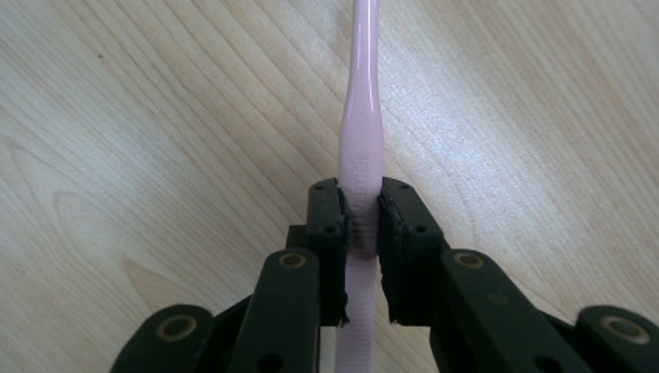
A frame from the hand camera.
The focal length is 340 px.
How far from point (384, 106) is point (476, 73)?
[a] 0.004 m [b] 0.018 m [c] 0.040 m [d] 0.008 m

c

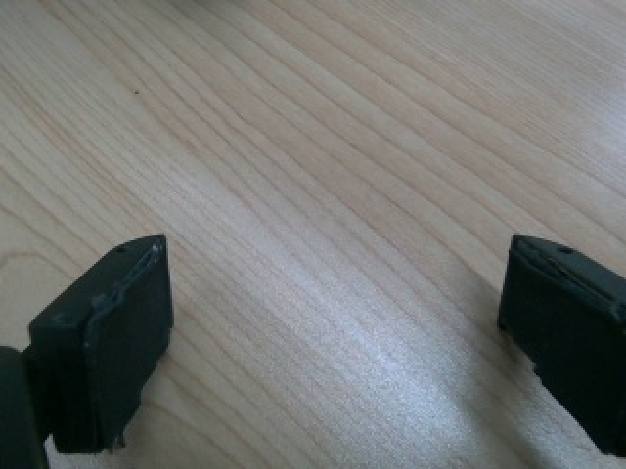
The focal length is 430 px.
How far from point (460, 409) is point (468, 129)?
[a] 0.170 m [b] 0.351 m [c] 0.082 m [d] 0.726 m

c

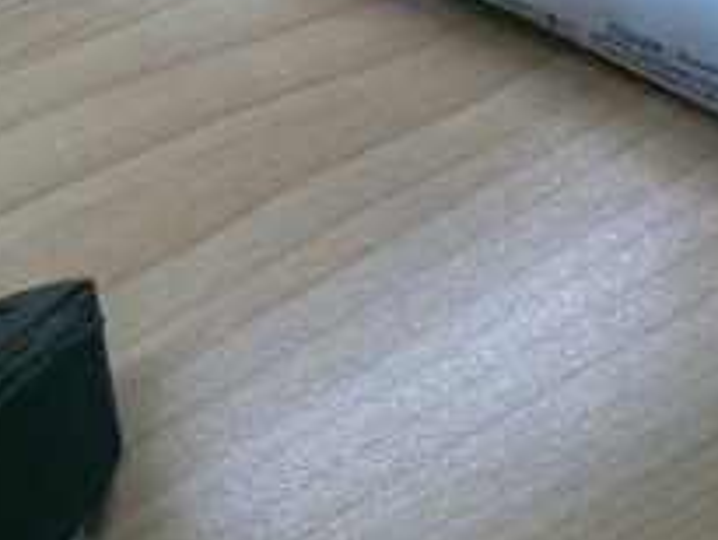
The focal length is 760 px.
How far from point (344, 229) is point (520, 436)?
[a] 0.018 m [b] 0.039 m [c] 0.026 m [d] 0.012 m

b

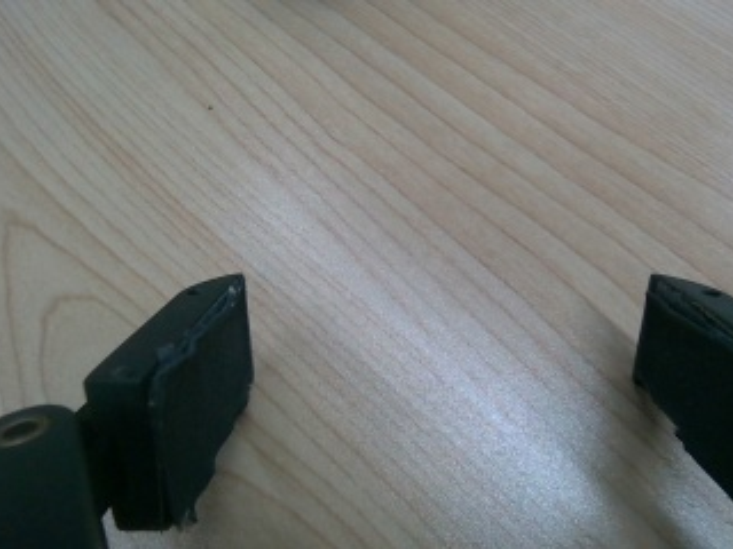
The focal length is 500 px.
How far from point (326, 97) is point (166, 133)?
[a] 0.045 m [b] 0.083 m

a

